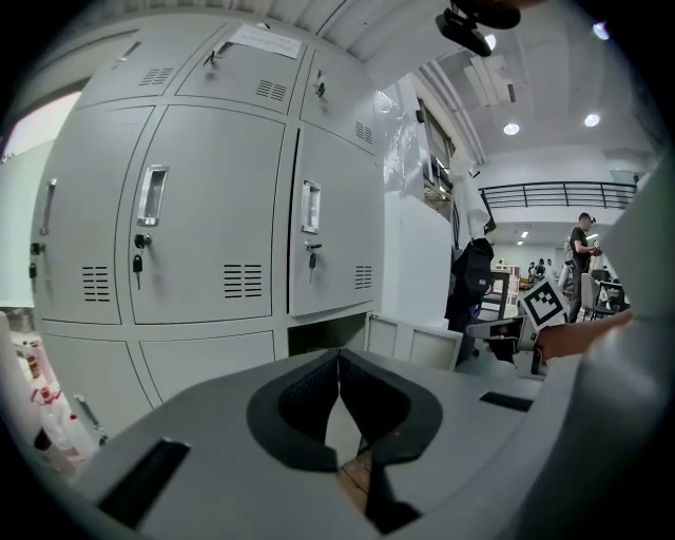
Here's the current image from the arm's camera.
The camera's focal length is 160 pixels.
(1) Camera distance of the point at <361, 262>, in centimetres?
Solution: 41.5 cm.
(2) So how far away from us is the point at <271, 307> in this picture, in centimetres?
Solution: 30.0 cm.
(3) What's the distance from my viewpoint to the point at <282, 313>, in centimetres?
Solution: 31.1 cm.
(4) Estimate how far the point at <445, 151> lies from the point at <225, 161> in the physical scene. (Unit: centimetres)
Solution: 534.7 cm.
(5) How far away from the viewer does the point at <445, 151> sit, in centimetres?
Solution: 322.4 cm.
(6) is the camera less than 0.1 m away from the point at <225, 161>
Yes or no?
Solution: No.
